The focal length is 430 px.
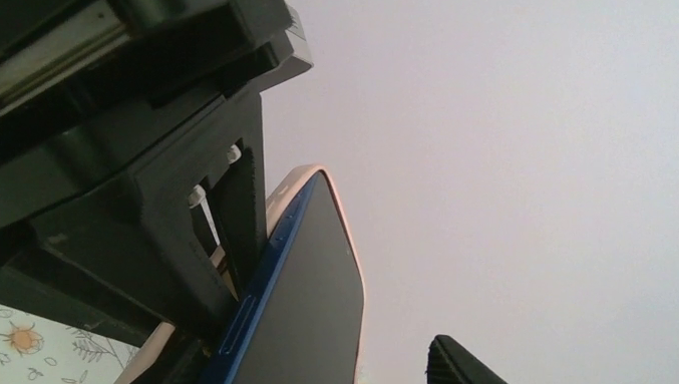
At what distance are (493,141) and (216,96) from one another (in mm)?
414

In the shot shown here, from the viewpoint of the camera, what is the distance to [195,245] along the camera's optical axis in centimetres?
8.4

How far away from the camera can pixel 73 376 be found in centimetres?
28.4

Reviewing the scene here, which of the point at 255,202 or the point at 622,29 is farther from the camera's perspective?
the point at 622,29

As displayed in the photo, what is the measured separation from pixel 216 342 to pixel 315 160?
0.472 meters

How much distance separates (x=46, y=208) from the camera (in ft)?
0.217

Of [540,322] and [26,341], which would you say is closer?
[26,341]

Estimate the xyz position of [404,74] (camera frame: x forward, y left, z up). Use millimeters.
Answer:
(499, -73, 132)

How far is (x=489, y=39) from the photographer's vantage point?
45.7cm

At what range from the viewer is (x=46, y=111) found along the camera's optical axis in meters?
0.070

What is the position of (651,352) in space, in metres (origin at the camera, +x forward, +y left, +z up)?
(0.421, -0.299, -0.154)

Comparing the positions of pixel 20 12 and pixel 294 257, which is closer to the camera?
pixel 20 12

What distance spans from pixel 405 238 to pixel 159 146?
461 mm

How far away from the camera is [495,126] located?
0.463 metres

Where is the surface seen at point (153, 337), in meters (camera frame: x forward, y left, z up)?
(0.091, 0.041, -0.032)

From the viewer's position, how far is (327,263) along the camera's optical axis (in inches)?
6.30

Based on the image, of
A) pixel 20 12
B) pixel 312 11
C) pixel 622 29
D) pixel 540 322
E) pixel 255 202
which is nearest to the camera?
pixel 20 12

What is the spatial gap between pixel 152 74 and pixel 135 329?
6.1 cm

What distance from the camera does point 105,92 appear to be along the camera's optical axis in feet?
0.239

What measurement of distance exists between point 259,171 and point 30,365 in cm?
26.4

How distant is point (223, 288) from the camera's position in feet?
0.313

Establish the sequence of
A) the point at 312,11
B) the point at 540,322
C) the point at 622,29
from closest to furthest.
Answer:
the point at 622,29 → the point at 540,322 → the point at 312,11
